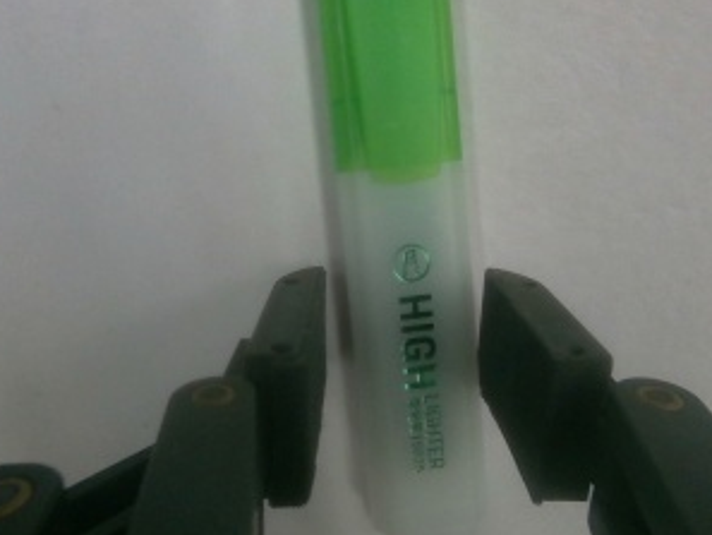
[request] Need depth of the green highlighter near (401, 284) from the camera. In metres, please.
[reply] 0.100 m
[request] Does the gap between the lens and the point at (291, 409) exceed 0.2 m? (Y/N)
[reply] N
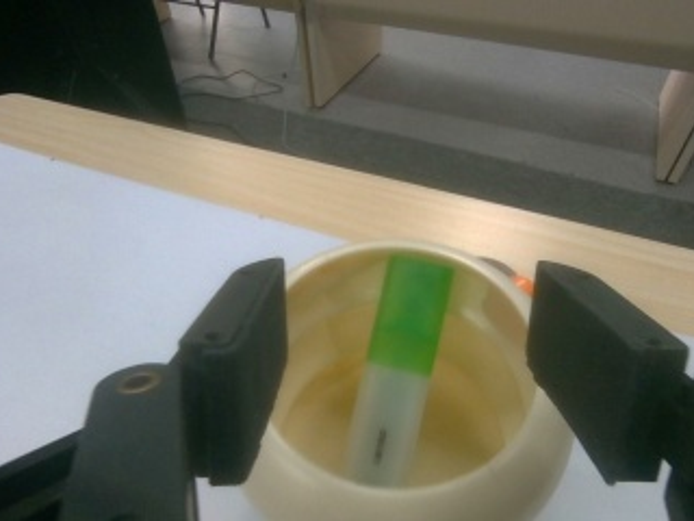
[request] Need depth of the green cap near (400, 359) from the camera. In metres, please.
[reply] 0.154 m
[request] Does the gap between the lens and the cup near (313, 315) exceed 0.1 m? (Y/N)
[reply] Y
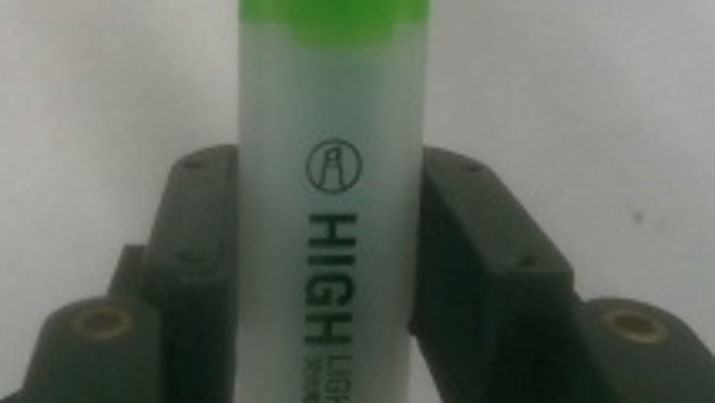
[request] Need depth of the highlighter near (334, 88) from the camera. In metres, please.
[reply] 0.083 m
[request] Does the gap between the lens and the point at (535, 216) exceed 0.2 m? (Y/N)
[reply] N
